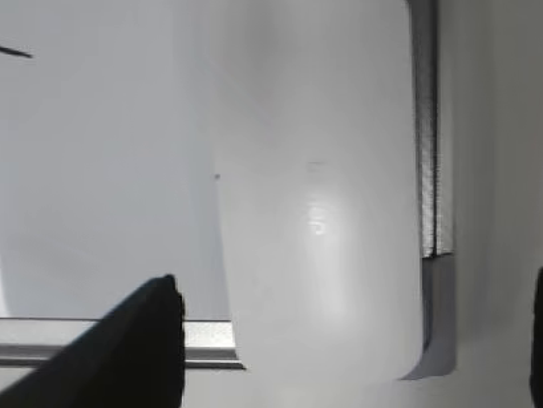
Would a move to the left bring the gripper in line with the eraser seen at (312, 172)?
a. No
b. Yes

b.

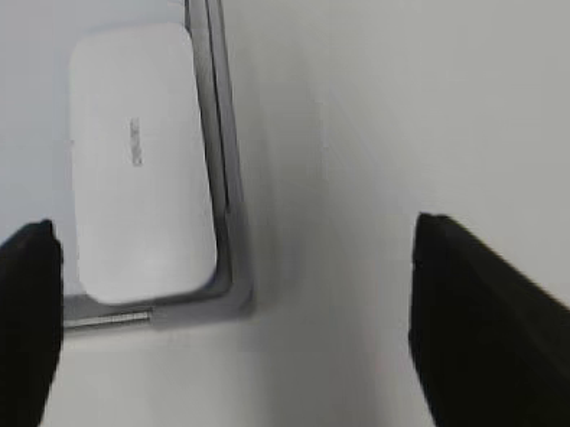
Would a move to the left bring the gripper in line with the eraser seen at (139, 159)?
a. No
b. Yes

b.

